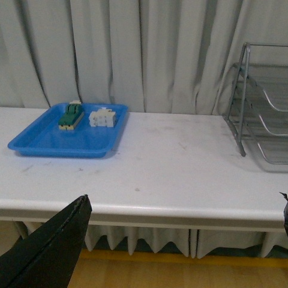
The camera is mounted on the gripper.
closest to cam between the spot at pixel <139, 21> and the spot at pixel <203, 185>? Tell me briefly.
Pretty sure it's the spot at pixel <203, 185>.
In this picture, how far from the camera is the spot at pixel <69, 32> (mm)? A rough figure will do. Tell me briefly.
Around 726 mm.
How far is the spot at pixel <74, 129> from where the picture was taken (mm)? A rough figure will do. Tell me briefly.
Roughly 744 mm from the viewpoint.
